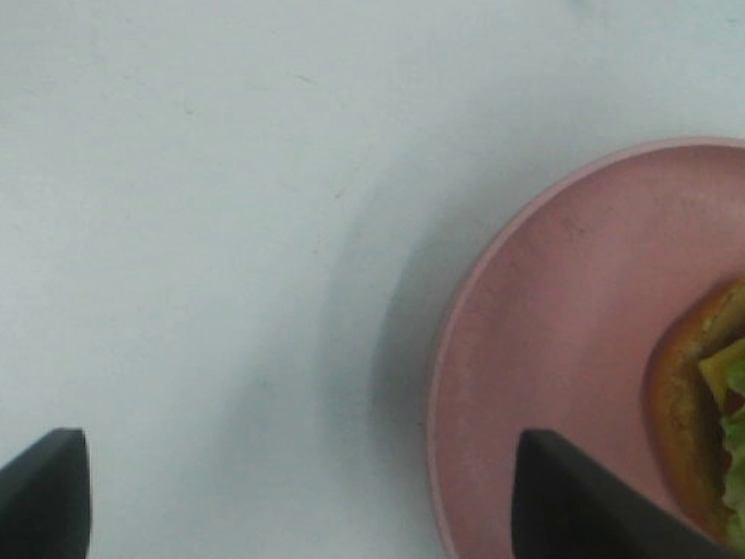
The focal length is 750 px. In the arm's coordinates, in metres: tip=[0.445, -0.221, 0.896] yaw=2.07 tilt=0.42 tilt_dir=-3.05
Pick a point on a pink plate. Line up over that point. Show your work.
Pink plate: pixel (560, 316)
Spot straight below the gripper: (223, 381)
Error right in the picture ≈ 0.126 m
Error up in the picture ≈ 0.024 m
Picture right, in the arm's axes = (cos(yaw), sin(yaw)) = (cos(2.07), sin(2.07)) = (-0.479, 0.878)
Picture up, in the arm's axes = (-sin(yaw), cos(yaw)) = (-0.878, -0.479)
Move = error right × picture right + error up × picture up = 0.126 × (-0.479, 0.878) + 0.024 × (-0.878, -0.479) = (-0.081, 0.099) m
New position = tip + move = (0.445, -0.221) + (-0.081, 0.099) = (0.364, -0.122) m
Distance to move = √((-0.081)² + 0.099²) = 0.128 m
Lined up already (within 0.02 m)? 0.128 ≥ 0.02, so no
